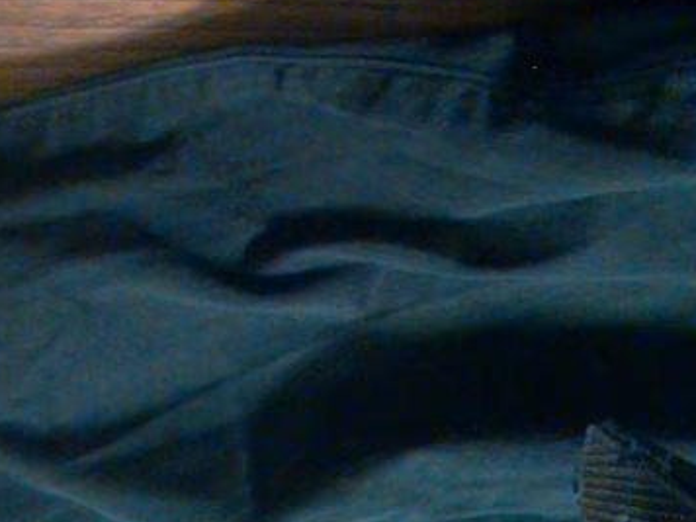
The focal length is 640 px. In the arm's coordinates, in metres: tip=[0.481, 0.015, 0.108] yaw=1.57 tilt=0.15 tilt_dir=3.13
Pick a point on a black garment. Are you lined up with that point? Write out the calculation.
Black garment: at (270, 284)
Spot straight below the gripper: (273, 239)
Offset right in the image ≈ -0.001 m
Offset up in the image ≈ -0.015 m
Image right, in the arm's axes = (cos(yaw), sin(yaw)) = (cos(1.57), sin(1.57)) = (0.001, 1.000)
Image up, in the arm's axes = (-sin(yaw), cos(yaw)) = (-1.000, 0.001)
Move = offset right × image right + offset up × image up = -0.001 × (0.001, 1.000) + (-0.015) × (-1.000, 0.001) = (0.015, -0.001) m
Goal = tip + move = (0.481, 0.015) + (0.015, -0.001) = (0.496, 0.014) m
Distance to move = √(0.015² + (-0.001)²) = 0.015 m
Lined up (within 0.02 m)? 0.015 < 0.02, so yes
